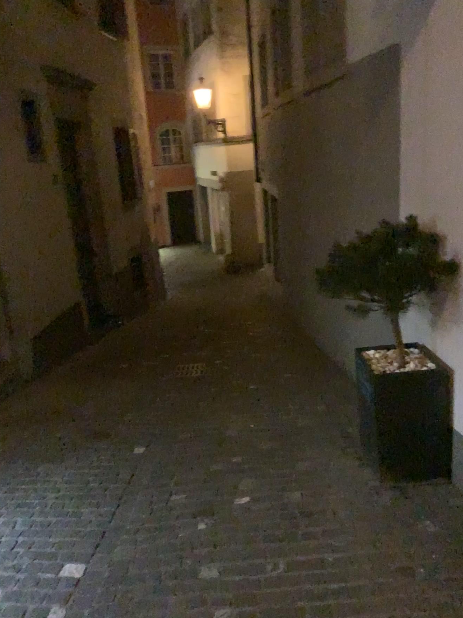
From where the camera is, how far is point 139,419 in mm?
4704

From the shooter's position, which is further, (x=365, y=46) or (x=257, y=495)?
(x=365, y=46)

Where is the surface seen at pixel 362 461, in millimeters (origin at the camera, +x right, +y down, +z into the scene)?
(836, 971, 3560)

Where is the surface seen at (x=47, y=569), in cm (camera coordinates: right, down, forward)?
(-89, 125, 270)

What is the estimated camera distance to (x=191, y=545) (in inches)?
111

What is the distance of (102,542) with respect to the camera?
2899 mm

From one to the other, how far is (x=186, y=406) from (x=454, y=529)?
107 inches

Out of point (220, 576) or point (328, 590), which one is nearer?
point (328, 590)

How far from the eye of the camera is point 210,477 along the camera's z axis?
3.56m

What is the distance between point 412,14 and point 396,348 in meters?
1.91

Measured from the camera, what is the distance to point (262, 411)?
15.6 ft

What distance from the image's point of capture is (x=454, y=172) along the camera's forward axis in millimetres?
2813

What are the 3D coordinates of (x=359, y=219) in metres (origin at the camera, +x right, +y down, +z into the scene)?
(1.03, -0.71, 4.46)

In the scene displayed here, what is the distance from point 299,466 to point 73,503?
1410 millimetres

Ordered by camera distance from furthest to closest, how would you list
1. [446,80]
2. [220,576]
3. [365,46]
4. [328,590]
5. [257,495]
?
[365,46] > [257,495] > [446,80] > [220,576] > [328,590]

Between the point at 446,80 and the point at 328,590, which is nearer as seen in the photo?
the point at 328,590

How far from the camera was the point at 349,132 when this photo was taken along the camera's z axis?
4.58m

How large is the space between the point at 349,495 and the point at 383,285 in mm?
1208

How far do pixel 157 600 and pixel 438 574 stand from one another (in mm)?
1220

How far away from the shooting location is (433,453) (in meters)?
3.23

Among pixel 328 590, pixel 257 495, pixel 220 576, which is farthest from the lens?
pixel 257 495

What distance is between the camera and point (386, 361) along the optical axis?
319cm

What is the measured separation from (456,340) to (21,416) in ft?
11.7
